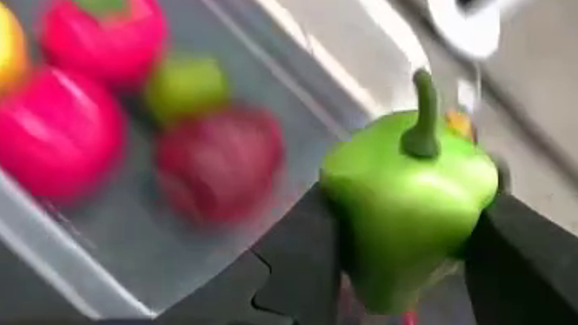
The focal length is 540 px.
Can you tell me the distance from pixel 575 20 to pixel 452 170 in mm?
2381

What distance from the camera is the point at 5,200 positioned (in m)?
0.188

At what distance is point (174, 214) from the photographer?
0.351 m

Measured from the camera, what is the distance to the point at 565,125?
1819 mm

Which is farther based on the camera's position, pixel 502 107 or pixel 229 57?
pixel 502 107

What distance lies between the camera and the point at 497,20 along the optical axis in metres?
1.722

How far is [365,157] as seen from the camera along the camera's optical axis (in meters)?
0.096

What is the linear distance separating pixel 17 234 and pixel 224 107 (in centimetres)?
17.3

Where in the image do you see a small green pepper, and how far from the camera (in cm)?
(405, 192), 9.0 cm

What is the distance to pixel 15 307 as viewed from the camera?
1.020 ft

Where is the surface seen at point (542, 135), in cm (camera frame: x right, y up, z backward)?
(86.4, 8.9, -175.8)

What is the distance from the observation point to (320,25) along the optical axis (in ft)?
0.941

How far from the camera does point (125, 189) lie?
0.348m

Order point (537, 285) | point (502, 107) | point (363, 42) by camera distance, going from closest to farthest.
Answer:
point (537, 285) → point (363, 42) → point (502, 107)

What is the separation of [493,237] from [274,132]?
9.98 inches

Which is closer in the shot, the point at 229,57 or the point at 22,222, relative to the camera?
the point at 22,222

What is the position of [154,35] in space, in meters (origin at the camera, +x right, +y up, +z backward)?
(-0.077, 0.074, -0.325)

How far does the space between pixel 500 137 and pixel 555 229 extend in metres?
1.734
